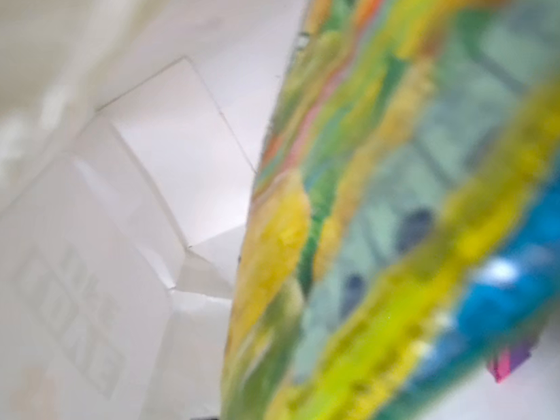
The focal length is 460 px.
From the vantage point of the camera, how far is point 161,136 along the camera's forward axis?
0.283 metres

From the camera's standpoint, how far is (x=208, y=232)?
311mm

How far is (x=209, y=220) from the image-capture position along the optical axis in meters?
0.308

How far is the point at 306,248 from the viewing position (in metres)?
0.075
